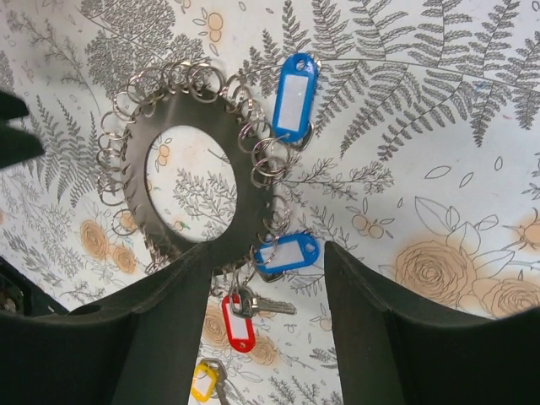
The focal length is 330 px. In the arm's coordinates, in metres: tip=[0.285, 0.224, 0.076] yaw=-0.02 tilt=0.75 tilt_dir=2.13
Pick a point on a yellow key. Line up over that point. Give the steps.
Yellow key: pixel (205, 377)
Going straight down, the gripper lands at: (316, 213)
Error right in the picture ≈ -0.095 m
Error up in the picture ≈ -0.162 m
Picture right, in the arm's axes = (cos(yaw), sin(yaw)) = (cos(-0.02), sin(-0.02)) = (1.000, -0.020)
Picture up, in the arm's axes = (-sin(yaw), cos(yaw)) = (0.020, 1.000)
Move = error right * picture right + error up * picture up = -0.095 * (1.000, -0.020) + (-0.162) * (0.020, 1.000) = (-0.098, -0.160) m
Goal = tip + move = (0.285, 0.224) + (-0.098, -0.160) = (0.187, 0.064) m
Distance to move = sqrt((-0.098)^2 + (-0.160)^2) = 0.188 m
Lined up before the move (within 0.02 m)? 0.188 >= 0.02, so no
